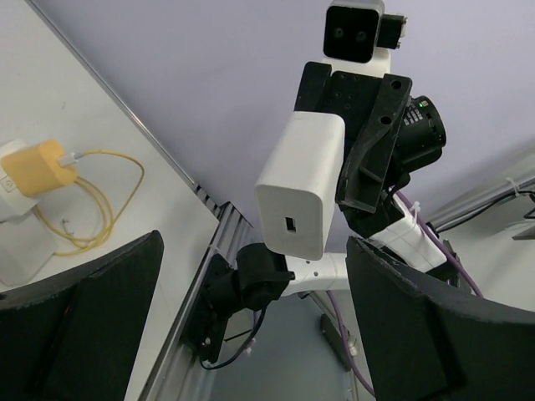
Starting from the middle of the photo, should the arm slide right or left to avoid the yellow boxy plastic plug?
Right
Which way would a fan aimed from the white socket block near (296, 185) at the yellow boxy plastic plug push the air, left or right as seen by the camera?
Left
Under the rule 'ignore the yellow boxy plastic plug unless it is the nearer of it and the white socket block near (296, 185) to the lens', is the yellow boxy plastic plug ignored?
Yes
